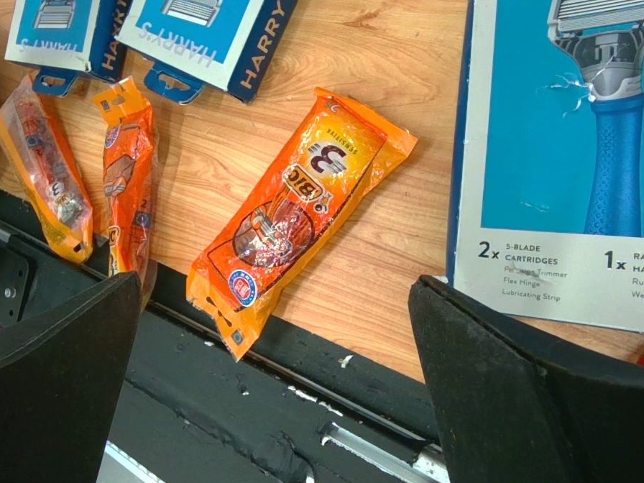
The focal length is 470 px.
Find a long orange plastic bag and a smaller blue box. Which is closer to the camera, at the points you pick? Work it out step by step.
Long orange plastic bag: at (345, 149), depth ≈ 27.6 cm
Smaller blue box: at (208, 18), depth ≈ 31.4 cm
Compare the depths: 27.6 < 31.4
Closer: long orange plastic bag
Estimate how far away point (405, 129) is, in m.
0.282
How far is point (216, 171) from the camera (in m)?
0.347
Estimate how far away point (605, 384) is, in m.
0.060
